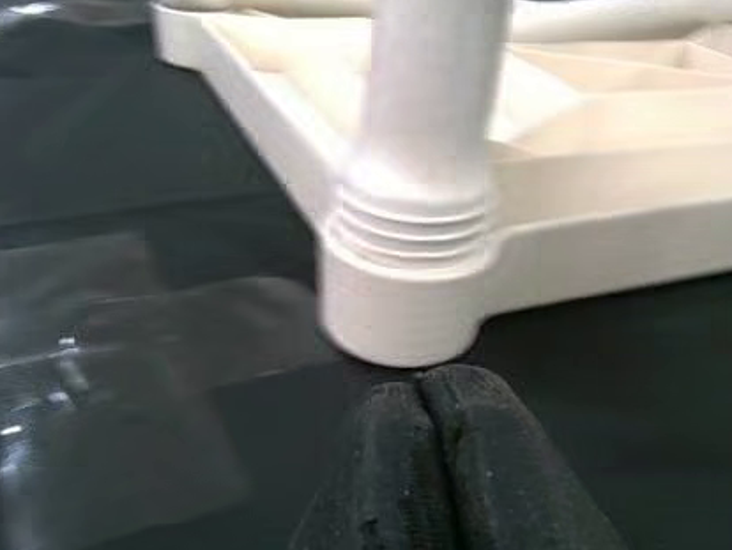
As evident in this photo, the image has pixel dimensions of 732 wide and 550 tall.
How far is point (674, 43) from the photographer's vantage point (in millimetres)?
527

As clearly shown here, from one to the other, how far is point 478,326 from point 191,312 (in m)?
0.105

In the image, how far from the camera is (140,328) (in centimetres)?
25.5

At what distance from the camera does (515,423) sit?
0.252 ft

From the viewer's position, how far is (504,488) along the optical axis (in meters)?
0.067

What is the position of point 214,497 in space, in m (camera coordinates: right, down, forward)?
(-0.042, 0.062, 0.196)

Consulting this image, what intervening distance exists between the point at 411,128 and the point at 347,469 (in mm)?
154

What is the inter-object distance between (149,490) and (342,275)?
90mm

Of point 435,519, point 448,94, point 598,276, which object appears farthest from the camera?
point 598,276

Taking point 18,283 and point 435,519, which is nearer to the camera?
point 435,519

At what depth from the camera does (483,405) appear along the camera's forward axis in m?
0.080

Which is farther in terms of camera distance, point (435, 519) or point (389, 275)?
point (389, 275)

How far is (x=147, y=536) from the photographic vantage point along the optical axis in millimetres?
182

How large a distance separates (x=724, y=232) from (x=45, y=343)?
0.264 metres

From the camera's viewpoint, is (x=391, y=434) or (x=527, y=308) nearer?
(x=391, y=434)

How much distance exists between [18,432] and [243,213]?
147mm

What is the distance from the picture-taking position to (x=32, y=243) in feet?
0.942

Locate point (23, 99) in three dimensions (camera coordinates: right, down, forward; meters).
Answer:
(-0.189, -0.096, 0.407)

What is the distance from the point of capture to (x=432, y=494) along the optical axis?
68 millimetres

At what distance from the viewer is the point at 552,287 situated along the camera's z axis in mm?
273

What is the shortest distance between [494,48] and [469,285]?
73 millimetres

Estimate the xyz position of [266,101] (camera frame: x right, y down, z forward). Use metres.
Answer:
(-0.047, -0.080, 0.344)

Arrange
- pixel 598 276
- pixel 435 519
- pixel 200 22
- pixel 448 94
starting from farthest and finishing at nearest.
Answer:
pixel 200 22
pixel 598 276
pixel 448 94
pixel 435 519
